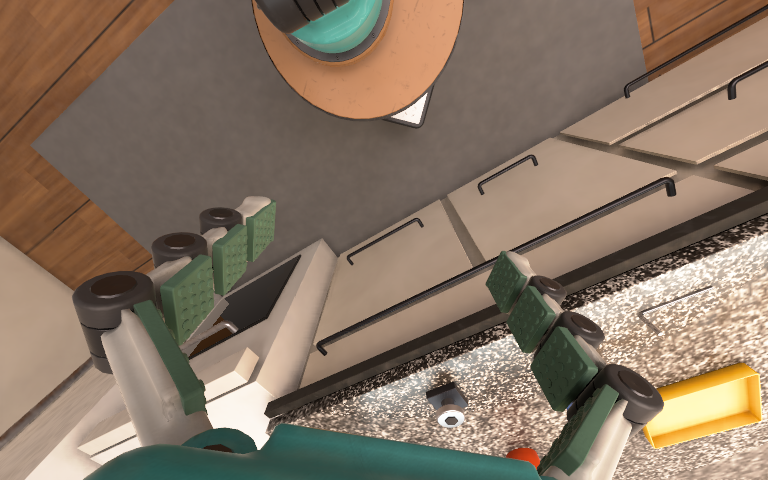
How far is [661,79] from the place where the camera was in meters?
1.098

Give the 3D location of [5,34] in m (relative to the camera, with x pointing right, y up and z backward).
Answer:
(-1.500, 0.814, -1.139)

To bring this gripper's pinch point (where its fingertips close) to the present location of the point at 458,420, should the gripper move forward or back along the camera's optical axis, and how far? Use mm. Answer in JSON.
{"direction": "forward", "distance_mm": 452}

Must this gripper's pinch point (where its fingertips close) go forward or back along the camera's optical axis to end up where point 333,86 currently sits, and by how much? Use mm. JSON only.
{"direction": "forward", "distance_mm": 389}

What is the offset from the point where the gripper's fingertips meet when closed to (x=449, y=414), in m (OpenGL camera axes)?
(0.133, -0.358, -0.444)

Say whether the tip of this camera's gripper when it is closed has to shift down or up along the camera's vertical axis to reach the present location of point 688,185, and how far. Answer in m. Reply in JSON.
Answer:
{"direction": "up", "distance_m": 0.123}

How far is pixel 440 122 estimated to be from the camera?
49.17 inches

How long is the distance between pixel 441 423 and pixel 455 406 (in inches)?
1.99

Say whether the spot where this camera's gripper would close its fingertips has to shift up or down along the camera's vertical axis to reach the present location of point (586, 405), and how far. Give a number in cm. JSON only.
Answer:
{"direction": "down", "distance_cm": 4.1}

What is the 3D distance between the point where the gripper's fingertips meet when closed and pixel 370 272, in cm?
101.1

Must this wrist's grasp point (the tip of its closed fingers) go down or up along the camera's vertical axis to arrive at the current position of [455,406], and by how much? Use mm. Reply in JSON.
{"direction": "down", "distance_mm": 344}

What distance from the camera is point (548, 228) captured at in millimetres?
777

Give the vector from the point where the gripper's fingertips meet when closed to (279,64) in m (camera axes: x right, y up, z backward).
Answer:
(-0.193, 0.323, -0.375)

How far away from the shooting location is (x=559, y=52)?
112.9 centimetres

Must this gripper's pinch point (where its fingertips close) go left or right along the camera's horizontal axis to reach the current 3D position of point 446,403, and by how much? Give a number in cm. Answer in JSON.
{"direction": "right", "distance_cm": 13.3}

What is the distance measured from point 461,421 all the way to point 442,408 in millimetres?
50

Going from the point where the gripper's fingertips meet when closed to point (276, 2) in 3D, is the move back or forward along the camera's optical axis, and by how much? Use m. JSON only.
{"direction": "forward", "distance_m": 0.142}

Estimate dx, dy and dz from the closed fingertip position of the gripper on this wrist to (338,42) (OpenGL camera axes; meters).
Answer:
(-0.066, 0.280, -0.255)

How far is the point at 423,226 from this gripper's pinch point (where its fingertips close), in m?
0.972

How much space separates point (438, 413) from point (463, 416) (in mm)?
51
